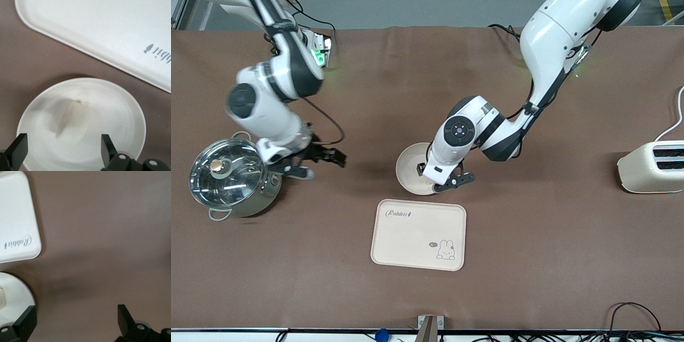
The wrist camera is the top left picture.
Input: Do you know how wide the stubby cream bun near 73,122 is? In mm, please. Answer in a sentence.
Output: Side to side, the width of the stubby cream bun near 73,122 is about 40 mm.
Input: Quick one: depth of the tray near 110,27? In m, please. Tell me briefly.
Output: The tray near 110,27 sits 0.206 m from the camera.
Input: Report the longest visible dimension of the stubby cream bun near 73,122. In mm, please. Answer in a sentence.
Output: From one end to the other, the stubby cream bun near 73,122 is roughly 61 mm.
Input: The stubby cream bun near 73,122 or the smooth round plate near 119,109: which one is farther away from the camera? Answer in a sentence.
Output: Between the stubby cream bun near 73,122 and the smooth round plate near 119,109, the more distant from the lens is the smooth round plate.
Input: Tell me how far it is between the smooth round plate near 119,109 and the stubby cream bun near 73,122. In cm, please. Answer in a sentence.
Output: The distance separating the smooth round plate near 119,109 and the stubby cream bun near 73,122 is roughly 8.1 cm.
